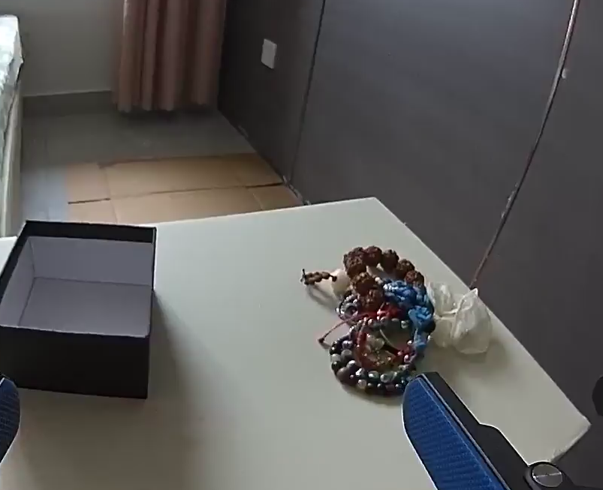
Query: Need depth of point (348,210) from the camera.
A: 526 mm B: 253 mm
Result: A
Query: How far back from the lens is point (128,167)?
A: 1393 mm B: 808 mm C: 468 mm D: 272 mm
Result: A
Query: Can you tell if point (250,261) is closer to the camera than point (341,55)?
A: No B: Yes
Result: B
Query: Which is nearer to us in this shot, point (229,431) or point (91,150)?
A: point (91,150) B: point (229,431)
Result: B
